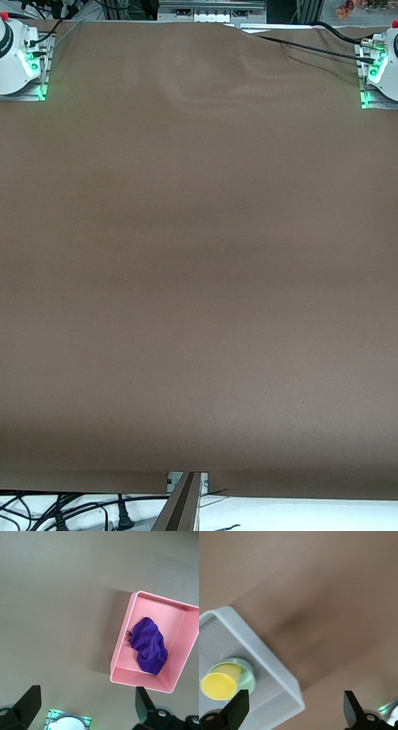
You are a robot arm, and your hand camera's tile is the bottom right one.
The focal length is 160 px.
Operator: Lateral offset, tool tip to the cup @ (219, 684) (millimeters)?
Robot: I'd say 187 millimeters to the left.
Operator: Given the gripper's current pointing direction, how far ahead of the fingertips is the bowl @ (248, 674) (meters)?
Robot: 0.262 meters in the pointing direction.
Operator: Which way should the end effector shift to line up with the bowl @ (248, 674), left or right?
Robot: Left, no doubt.
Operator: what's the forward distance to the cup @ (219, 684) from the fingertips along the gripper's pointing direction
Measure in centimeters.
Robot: I'd say 18.8 centimeters.
